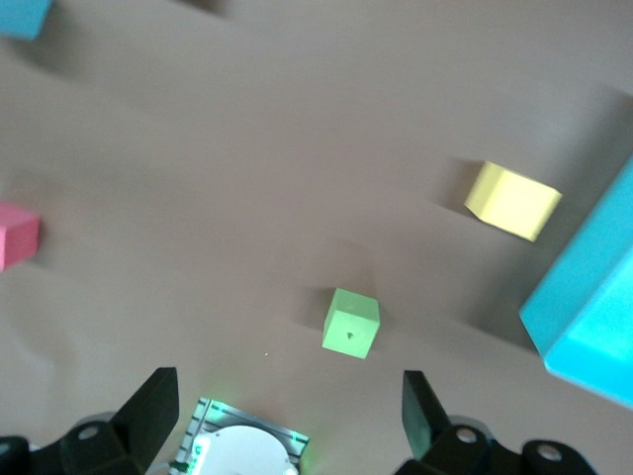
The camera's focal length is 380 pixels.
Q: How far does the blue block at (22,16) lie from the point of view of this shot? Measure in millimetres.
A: approx. 411 mm
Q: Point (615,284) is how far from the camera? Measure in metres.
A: approx. 0.500 m
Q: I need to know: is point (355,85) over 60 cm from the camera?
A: no
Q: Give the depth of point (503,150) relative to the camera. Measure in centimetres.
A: approx. 45.7 cm
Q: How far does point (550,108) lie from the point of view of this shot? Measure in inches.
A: approx. 17.2 in
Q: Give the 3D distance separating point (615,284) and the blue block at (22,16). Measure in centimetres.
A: approx. 77.8 cm
